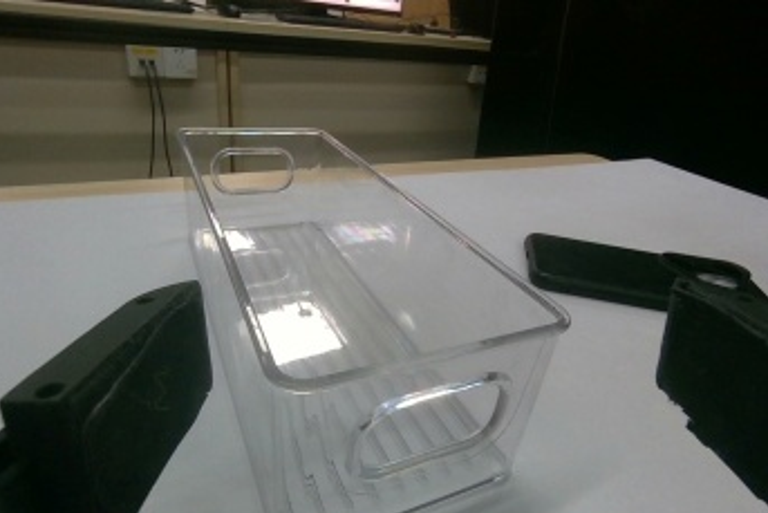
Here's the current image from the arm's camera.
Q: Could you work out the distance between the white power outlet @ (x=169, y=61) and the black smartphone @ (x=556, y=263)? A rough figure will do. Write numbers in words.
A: one thousand three hundred four millimetres
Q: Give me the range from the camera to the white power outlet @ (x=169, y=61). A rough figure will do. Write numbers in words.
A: one thousand two hundred ninety-four millimetres
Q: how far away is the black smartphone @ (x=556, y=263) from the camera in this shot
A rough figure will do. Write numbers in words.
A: three hundred forty-four millimetres
